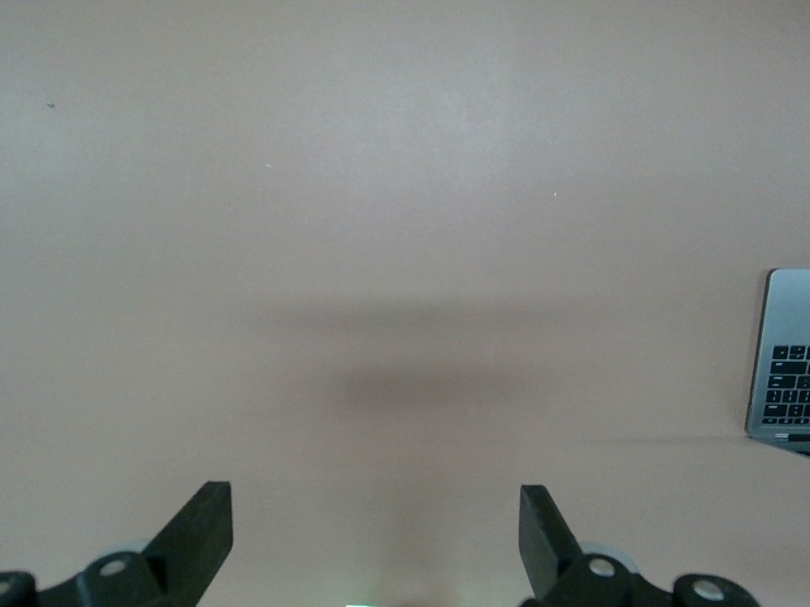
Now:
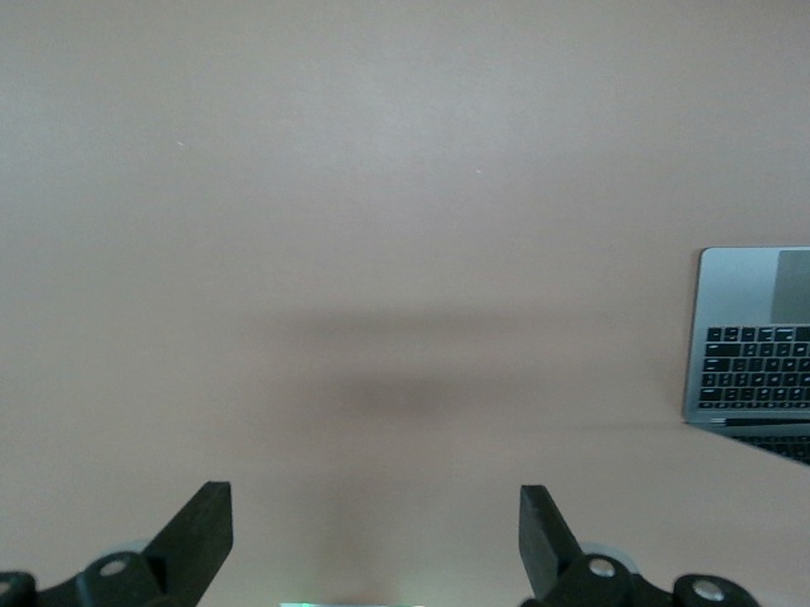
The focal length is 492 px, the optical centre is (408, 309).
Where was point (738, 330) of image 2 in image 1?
[804, 349]
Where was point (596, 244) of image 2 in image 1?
[667, 263]
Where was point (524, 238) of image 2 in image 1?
[596, 256]
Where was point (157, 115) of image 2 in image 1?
[245, 134]
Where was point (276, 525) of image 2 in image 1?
[343, 529]
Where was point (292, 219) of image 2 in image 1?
[372, 235]
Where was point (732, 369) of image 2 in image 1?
[797, 386]
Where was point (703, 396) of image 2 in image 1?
[767, 412]
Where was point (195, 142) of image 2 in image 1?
[280, 160]
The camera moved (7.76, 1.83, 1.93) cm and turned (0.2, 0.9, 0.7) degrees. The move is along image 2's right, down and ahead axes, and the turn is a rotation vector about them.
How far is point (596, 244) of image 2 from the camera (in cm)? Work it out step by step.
Same point in image 1: (667, 263)
Lens distortion: small
Corrected for the turn = (667, 263) rotated by (-0.2, -0.9, -0.7) degrees = (657, 262)
Shift in x = 657 − 596 = 61 px
Pixels from centre = 657 − 408 = 249 px
Depth = (focal length × move right − pixels from centre × move ahead) / shift = (492 × 7.76 − 249 × 1.93) / 61 = (3817.92 − 480.57) / 61 = 3337.35 / 61 = 54.7 cm
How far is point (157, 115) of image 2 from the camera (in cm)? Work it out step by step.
Same point in image 1: (245, 134)
Lens distortion: small
Corrected for the turn = (245, 134) rotated by (-0.2, -0.9, -0.7) degrees = (234, 137)
Shift in x = 234 − 157 = 77 px
Pixels from centre = 234 − 408 = -174 px
Depth = (focal length × move right − pixels from centre × move ahead) / shift = (492 × 7.76 − (-174) × 1.93) / 77 = (3817.92 − (-335.82)) / 77 = 4153.74 / 77 = 53.9 cm
